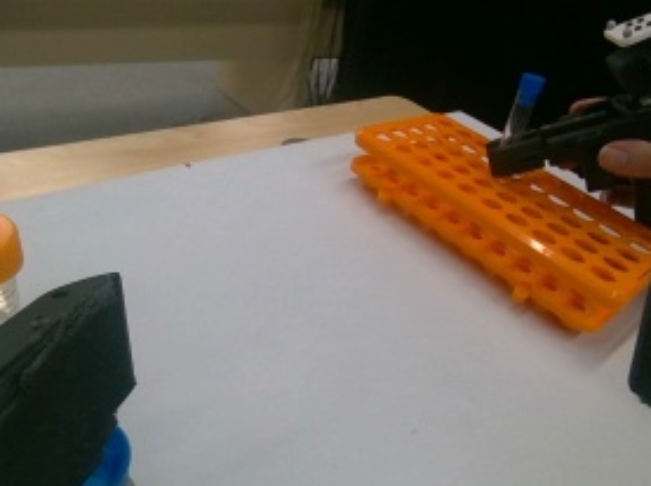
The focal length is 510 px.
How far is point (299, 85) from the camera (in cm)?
186.9
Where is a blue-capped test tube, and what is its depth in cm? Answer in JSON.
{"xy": [532, 81], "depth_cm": 36.5}
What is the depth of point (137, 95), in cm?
206.2
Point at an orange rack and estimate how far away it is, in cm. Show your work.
Location: (546, 238)
Edges: (359, 136), (636, 295)
Size in pixels = √((636 − 359)² + (295 − 136)²) = 319 px
Physical size ≈ 23.6 cm
Depth = focal length × physical size ÷ size in pixels = 510 × 23.6 ÷ 319 = 37.7 cm
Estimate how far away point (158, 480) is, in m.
0.219
